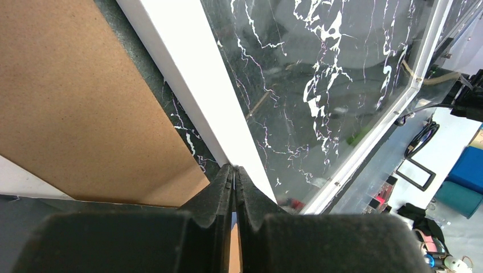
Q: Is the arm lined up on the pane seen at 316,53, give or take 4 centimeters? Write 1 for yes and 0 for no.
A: 0
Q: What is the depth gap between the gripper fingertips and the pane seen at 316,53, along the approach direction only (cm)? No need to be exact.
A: 9 centimeters
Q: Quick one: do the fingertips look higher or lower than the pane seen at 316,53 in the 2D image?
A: lower
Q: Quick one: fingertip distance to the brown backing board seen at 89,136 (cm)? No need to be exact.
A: 8 centimeters
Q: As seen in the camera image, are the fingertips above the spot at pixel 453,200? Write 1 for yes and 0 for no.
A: 1
